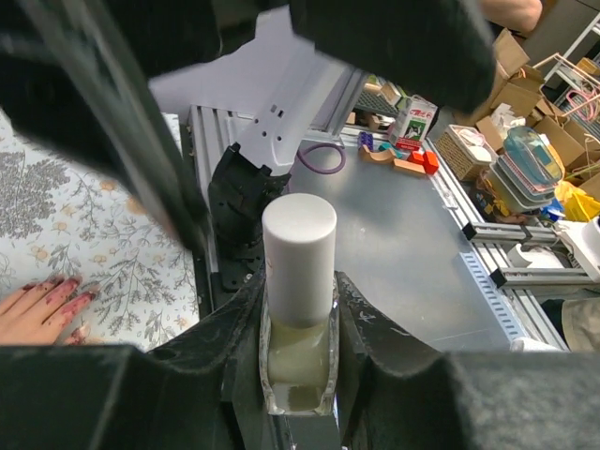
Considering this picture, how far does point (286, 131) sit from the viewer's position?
0.453 meters

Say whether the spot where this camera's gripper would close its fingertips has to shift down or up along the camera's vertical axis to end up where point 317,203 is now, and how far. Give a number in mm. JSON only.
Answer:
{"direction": "up", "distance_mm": 25}

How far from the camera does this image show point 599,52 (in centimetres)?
378.3

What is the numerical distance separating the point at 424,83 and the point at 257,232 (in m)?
0.482

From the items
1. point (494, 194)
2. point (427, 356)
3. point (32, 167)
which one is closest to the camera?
point (427, 356)

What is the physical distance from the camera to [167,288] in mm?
503

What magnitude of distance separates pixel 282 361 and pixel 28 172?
588mm

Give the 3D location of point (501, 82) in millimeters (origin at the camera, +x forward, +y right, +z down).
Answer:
(2849, 1438, -1016)

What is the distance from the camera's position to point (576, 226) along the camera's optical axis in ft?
2.876

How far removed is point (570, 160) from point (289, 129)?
335.7 centimetres

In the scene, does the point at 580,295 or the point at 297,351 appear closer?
the point at 297,351

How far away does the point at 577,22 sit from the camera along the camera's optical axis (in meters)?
3.689

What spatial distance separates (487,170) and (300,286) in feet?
9.203

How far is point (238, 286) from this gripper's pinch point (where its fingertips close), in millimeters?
393

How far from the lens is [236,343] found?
0.274 ft

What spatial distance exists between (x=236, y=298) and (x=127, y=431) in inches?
3.00

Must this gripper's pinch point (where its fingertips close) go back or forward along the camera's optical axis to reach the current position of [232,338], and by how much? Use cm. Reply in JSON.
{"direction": "back", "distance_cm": 6.3}

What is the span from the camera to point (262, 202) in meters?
0.491

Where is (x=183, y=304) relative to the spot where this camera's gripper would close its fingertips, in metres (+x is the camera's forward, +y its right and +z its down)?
(0.347, -0.144, 0.077)

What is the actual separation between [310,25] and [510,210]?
2.599 m

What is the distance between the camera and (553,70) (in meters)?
3.788

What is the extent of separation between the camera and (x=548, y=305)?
768 millimetres

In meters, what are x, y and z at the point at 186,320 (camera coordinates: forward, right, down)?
(0.484, -0.137, 0.114)

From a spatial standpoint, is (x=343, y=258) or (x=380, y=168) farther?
(x=380, y=168)

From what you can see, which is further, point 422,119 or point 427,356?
point 422,119

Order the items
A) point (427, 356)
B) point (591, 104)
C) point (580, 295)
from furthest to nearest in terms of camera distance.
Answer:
point (591, 104) > point (580, 295) > point (427, 356)

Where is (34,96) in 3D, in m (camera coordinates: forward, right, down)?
(0.097, -0.064, -0.031)
